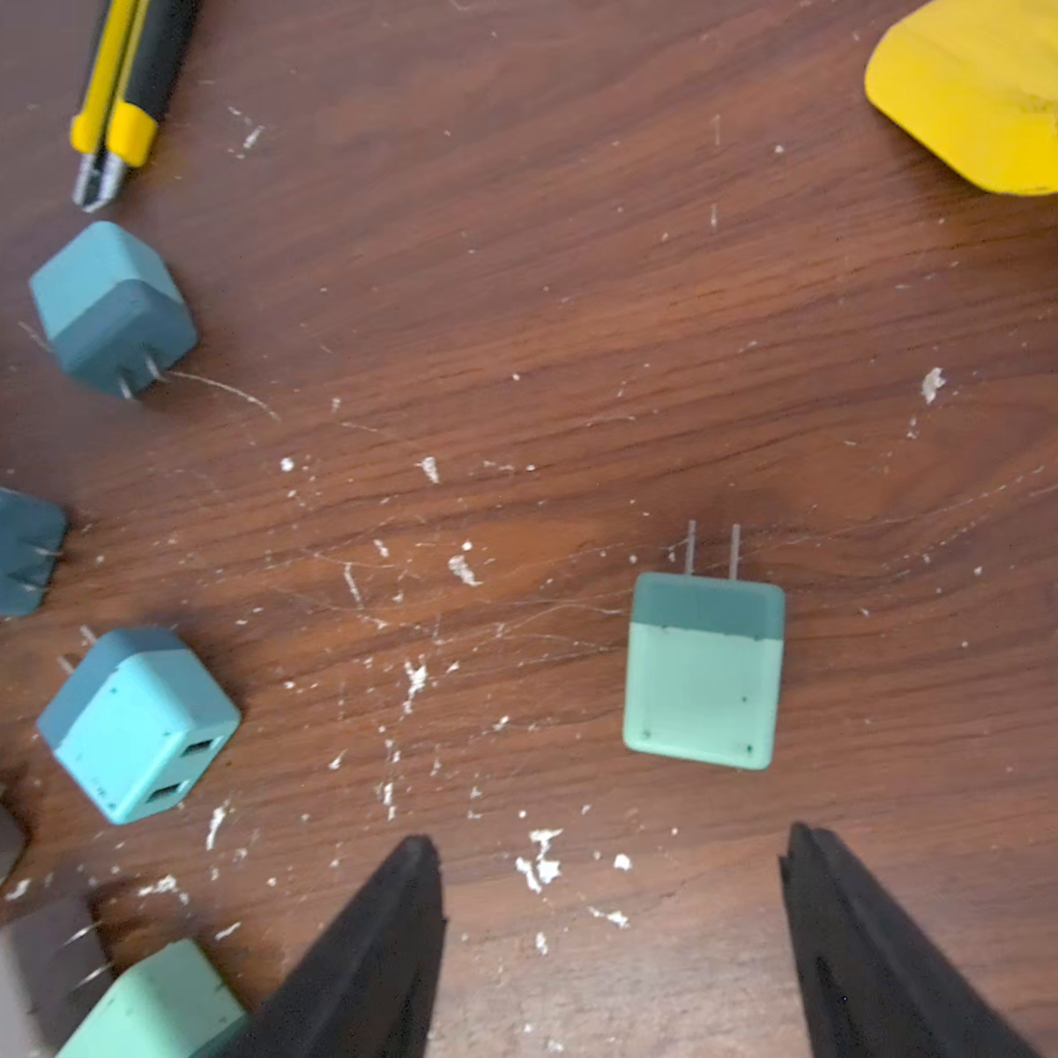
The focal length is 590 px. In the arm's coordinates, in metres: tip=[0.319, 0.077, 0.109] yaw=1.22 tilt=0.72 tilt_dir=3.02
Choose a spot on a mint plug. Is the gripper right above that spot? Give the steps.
Mint plug: pixel (704, 674)
Going straight down, the gripper lands at: (656, 781)
Offset right in the picture ≈ 0.017 m
Offset up in the picture ≈ 0.031 m
Picture right, in the arm's axes = (cos(yaw), sin(yaw)) = (cos(1.22), sin(1.22)) = (0.344, 0.939)
Picture up, in the arm's axes = (-sin(yaw), cos(yaw)) = (-0.939, 0.344)
Move = offset right × picture right + offset up × picture up = 0.017 × (0.344, 0.939) + 0.031 × (-0.939, 0.344) = (-0.023, 0.027) m
New position = tip + move = (0.319, 0.077) + (-0.023, 0.027) = (0.296, 0.104) m
Length of the move = √((-0.023)² + 0.027²) = 0.035 m
Lined up (within 0.02 m)? 0.035 ≥ 0.02, so no
